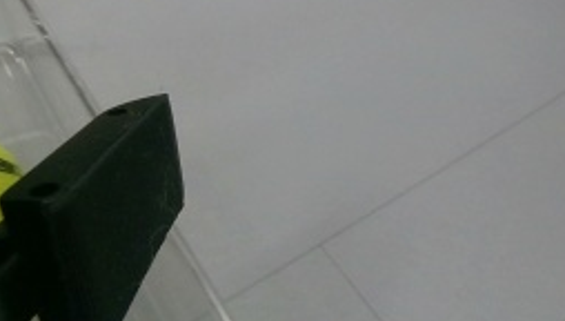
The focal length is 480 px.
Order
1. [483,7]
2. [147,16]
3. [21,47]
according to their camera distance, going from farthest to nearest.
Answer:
[483,7] > [147,16] > [21,47]

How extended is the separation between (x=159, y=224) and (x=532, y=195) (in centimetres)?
21.8

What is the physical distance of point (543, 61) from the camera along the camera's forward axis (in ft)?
1.054

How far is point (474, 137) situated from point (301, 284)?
138mm

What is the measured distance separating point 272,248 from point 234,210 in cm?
2.5

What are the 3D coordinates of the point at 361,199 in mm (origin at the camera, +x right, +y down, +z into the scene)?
(39, 19, 231)

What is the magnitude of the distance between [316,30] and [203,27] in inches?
2.79

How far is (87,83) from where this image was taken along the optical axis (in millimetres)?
263

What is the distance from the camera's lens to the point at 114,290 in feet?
0.257

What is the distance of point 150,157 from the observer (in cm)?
8.9

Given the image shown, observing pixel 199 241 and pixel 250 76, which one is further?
pixel 250 76

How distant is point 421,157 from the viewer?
0.829ft

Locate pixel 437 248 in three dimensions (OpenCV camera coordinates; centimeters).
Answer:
(7.2, 4.1, 21.7)

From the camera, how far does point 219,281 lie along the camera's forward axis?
0.199 m

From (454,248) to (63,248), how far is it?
7.40 inches

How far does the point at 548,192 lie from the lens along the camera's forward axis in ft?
0.805

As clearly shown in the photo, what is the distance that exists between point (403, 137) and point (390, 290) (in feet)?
0.304

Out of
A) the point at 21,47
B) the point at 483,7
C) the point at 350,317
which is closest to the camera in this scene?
the point at 350,317

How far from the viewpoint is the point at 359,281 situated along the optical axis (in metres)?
0.204

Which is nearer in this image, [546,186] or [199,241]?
[199,241]

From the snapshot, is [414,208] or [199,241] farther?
[414,208]

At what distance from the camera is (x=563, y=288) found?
0.210 meters

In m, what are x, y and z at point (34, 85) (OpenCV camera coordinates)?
(-0.121, -0.037, 0.258)
